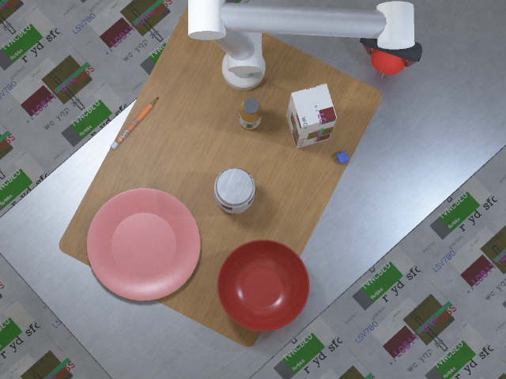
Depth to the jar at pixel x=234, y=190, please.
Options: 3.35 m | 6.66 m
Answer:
3.35 m
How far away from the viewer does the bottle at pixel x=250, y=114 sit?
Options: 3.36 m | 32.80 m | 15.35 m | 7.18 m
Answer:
3.36 m
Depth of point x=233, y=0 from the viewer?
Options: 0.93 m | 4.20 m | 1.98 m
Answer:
4.20 m
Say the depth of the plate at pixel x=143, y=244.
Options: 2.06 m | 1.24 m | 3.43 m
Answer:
3.43 m
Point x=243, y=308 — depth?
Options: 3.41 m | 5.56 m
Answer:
3.41 m
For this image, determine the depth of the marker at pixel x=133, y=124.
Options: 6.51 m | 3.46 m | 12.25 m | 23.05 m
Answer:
3.46 m
